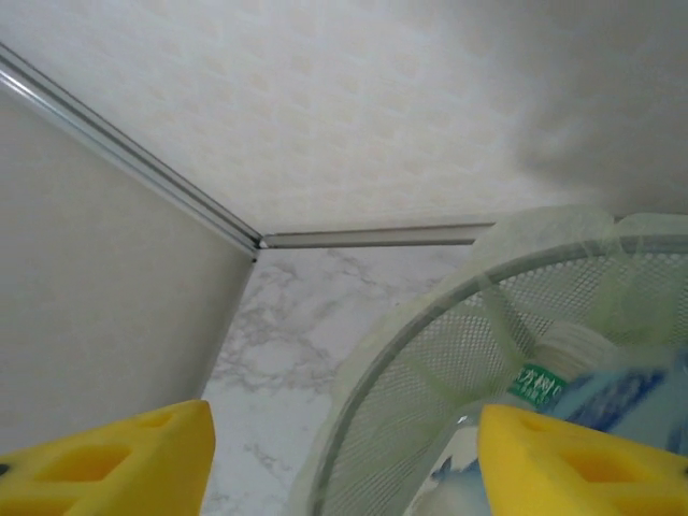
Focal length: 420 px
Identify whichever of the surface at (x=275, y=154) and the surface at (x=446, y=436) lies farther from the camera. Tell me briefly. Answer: The surface at (x=275, y=154) is deeper.
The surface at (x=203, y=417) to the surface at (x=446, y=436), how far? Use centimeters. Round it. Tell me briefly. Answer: Best guess: 15 cm.
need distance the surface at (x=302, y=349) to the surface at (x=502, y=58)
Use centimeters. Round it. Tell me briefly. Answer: That's roughly 46 cm.
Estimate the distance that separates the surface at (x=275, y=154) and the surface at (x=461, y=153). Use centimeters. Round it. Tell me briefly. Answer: Best guess: 25 cm.
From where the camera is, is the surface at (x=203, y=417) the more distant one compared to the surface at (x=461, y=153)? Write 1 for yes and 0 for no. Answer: 0
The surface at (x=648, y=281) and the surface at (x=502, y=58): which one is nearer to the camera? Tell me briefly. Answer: The surface at (x=648, y=281) sits closer.
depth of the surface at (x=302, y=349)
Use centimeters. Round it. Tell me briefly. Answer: Roughly 64 cm from the viewpoint.
